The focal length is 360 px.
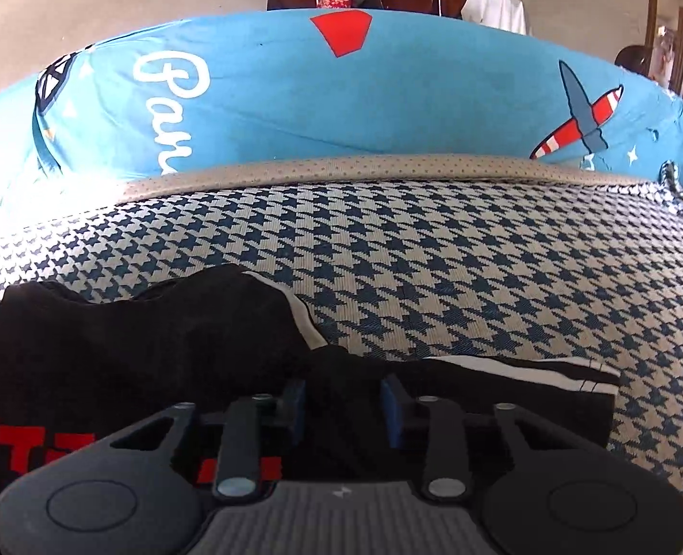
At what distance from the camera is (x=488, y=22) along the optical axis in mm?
1018

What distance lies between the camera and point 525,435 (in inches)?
2.82

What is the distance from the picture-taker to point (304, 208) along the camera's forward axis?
27.5 centimetres

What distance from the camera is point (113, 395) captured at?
0.403 feet

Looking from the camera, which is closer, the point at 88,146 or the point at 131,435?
the point at 131,435

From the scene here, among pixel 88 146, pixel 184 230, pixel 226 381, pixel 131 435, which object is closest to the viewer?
pixel 131 435

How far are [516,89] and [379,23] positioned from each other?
0.16m

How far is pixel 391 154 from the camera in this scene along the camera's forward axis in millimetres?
331

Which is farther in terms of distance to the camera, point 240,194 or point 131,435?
point 240,194

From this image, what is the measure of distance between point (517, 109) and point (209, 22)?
0.34 metres

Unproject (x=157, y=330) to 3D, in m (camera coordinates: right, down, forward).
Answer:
(-0.081, 0.022, 0.141)

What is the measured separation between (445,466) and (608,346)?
185 millimetres

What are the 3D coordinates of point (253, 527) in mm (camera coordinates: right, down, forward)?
(-14, 38, 44)

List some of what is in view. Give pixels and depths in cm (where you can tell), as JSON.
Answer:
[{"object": "long blue bolster", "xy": [386, 99], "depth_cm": 31.7}, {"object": "white-striped sleeve", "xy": [505, 368]}, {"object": "beige trim strip", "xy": [386, 171], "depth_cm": 31.9}]

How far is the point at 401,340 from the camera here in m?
0.19

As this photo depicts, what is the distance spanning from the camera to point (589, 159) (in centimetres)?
35.7

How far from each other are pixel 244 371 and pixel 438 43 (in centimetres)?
35.1

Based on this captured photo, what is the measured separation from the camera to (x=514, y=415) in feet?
0.26
